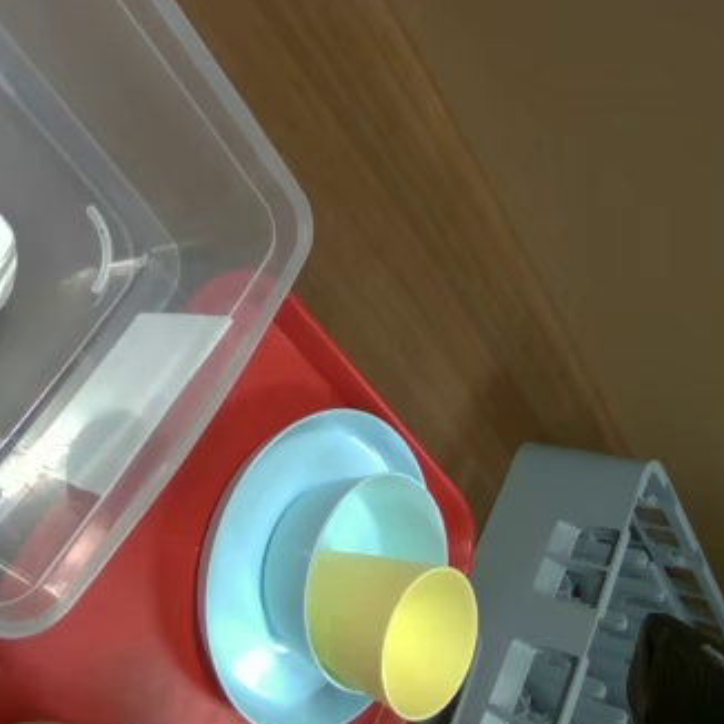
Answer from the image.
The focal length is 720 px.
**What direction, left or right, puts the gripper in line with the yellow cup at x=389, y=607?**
right

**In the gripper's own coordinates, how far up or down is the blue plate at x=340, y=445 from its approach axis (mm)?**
141mm down

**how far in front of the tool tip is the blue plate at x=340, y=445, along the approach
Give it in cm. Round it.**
30cm

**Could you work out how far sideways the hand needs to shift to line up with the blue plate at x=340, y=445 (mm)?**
33mm to the right

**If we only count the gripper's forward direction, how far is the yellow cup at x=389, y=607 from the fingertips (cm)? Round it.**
19cm

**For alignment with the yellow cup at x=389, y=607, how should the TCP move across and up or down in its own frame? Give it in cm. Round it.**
5cm to the right; 16cm down

